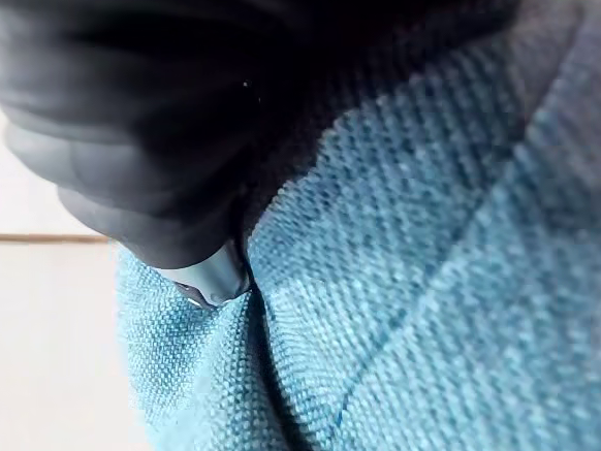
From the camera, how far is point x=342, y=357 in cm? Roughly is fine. 6
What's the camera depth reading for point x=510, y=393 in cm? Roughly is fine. 4
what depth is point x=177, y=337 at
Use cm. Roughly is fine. 9
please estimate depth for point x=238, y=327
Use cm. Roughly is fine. 8
